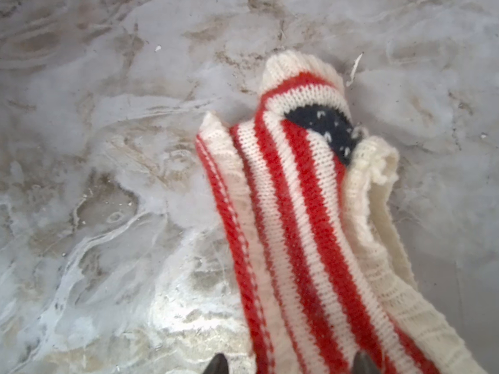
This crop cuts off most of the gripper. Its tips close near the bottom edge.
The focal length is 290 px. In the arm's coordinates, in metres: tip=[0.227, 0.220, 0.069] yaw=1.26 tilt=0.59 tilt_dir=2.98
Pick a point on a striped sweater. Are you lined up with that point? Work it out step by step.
Striped sweater: pixel (301, 175)
Spot straight below the gripper: (287, 369)
Offset right in the picture ≈ 0.004 m
Offset up in the picture ≈ 0.061 m
Picture right, in the arm's axes = (cos(yaw), sin(yaw)) = (cos(1.26), sin(1.26)) = (0.306, 0.952)
Picture up, in the arm's axes = (-sin(yaw), cos(yaw)) = (-0.952, 0.306)
Move = offset right × picture right + offset up × picture up = 0.004 × (0.306, 0.952) + 0.061 × (-0.952, 0.306) = (-0.057, 0.022) m
New position = tip + move = (0.227, 0.220) + (-0.057, 0.022) = (0.170, 0.242) m
Length of the move = √((-0.057)² + 0.022²) = 0.061 m
Lined up (within 0.02 m)? 0.061 ≥ 0.02, so no
